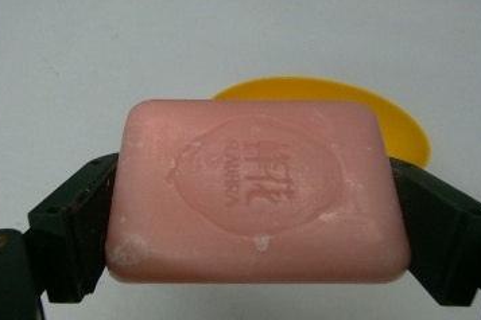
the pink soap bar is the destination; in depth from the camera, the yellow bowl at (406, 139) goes closer
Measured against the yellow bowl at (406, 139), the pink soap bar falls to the left in the image.
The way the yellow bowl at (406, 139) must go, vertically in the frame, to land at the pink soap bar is down.
